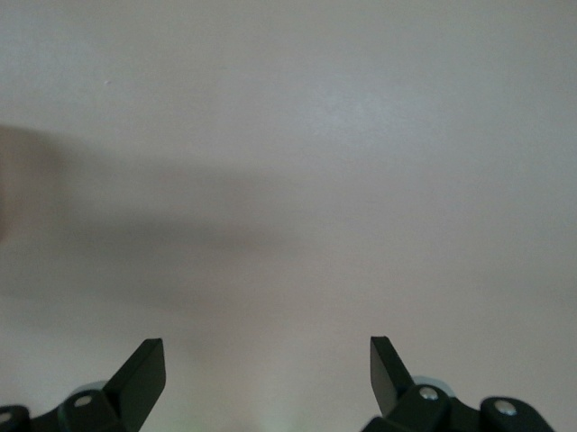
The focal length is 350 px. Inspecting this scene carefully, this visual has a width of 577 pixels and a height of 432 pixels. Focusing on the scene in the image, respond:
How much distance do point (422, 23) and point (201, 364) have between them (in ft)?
2.021

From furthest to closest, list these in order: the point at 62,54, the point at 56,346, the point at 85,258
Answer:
the point at 56,346, the point at 85,258, the point at 62,54

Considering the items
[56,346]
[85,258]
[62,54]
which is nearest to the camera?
[62,54]

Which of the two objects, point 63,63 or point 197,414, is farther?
point 197,414

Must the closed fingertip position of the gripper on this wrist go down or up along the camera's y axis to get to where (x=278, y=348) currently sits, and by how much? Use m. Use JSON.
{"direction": "down", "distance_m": 0.158}

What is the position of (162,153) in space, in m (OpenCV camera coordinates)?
(-0.186, -0.093, 0.505)

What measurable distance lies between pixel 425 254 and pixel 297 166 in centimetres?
23.9

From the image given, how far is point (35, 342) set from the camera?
0.575 metres

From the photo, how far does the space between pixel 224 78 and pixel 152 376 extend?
1.412 ft

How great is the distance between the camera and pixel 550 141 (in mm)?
498

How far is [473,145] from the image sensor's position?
0.500 m

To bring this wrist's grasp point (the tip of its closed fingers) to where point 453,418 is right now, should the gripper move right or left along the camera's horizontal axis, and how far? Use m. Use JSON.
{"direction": "right", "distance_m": 0.057}

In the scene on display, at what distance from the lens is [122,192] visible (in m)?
0.518

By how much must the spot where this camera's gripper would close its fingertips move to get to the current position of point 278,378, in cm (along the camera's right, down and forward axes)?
(-1.1, 21.3, 42.5)

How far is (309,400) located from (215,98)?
0.515 meters

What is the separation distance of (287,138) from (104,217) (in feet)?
0.990

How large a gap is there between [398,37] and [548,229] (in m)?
0.366

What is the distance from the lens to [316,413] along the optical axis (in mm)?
604

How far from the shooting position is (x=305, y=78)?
0.481 m

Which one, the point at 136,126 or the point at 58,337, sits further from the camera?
the point at 58,337

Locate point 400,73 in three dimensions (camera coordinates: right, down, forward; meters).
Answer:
(0.152, -0.199, 0.479)

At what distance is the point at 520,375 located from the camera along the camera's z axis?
585 millimetres

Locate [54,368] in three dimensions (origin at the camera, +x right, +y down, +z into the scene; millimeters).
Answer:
(-401, 257, 586)

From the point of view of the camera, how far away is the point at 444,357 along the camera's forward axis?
0.578 metres

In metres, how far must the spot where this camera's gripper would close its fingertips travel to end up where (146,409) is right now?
0.057

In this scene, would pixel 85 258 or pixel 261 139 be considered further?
pixel 85 258

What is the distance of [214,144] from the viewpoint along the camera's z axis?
502 millimetres
